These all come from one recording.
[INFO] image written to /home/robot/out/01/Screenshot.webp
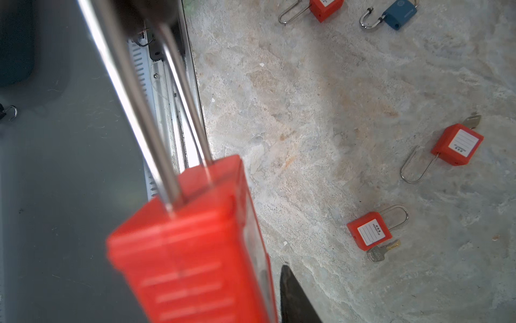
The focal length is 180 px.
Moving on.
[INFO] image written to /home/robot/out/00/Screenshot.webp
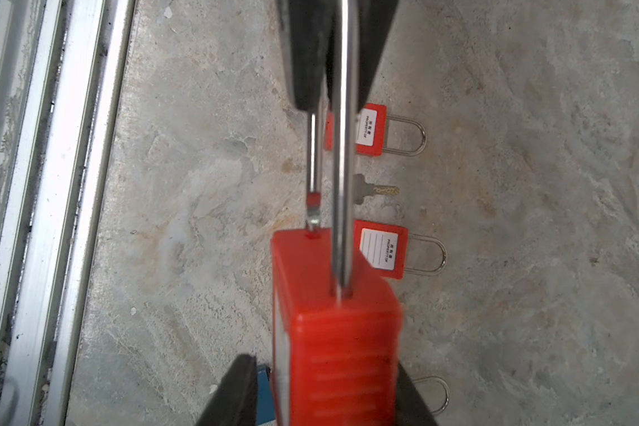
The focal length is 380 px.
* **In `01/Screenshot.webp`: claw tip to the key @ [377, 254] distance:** 0.29 m.
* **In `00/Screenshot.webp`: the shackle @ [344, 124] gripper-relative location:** Right 0.01 m, up 0.06 m, back 0.00 m.
